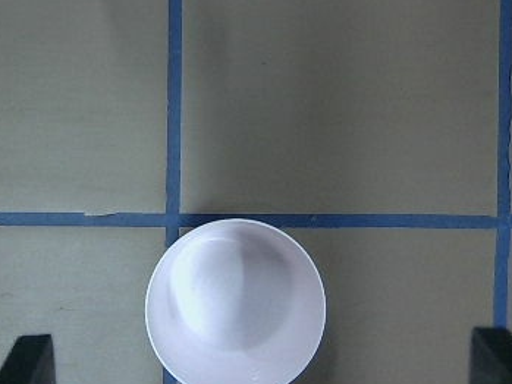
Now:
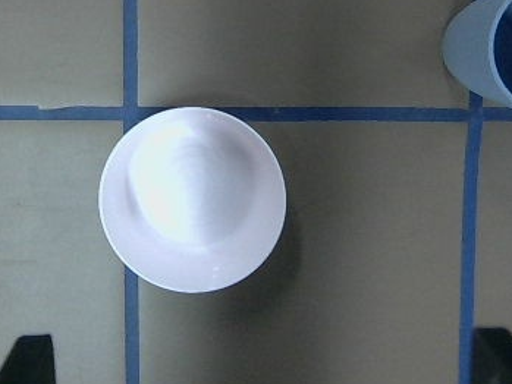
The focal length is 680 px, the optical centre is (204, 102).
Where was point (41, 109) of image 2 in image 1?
[87, 215]
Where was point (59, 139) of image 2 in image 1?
[103, 245]
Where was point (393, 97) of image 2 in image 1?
[425, 205]
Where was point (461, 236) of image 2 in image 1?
hidden
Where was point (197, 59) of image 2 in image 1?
[236, 168]
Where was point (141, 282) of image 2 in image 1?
out of view
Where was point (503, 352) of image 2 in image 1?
on the gripper
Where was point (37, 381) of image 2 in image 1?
on the gripper
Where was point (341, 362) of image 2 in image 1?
out of view
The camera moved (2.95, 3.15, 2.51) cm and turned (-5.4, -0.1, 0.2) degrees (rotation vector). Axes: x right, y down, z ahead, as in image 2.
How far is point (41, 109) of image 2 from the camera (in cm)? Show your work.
In image 1: (87, 215)
Lens distortion: small
With the camera's turn undone = (87, 215) rotated by (5.4, 0.1, -0.2) degrees = (90, 150)
Shift in x = 90 - 41 = 49 px
Pixels from centre = 90 - 204 = -114 px
Depth = (focal length · move right - pixels from centre · move ahead) / shift = (680 · 2.95 - (-114) · 2.51) / 49 = (2006 - (-286.14)) / 49 = 2292.14 / 49 = 46.8 cm
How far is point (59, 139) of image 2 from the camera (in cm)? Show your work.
In image 1: (103, 245)
Lens distortion: small
With the camera's turn undone = (103, 245) rotated by (5.4, 0.1, -0.2) degrees = (106, 180)
Shift in x = 106 - 59 = 47 px
Pixels from centre = 106 - 204 = -98 px
Depth = (focal length · move right - pixels from centre · move ahead) / shift = (680 · 2.95 - (-98) · 2.51) / 47 = (2006 - (-245.98)) / 47 = 2251.98 / 47 = 47.9 cm
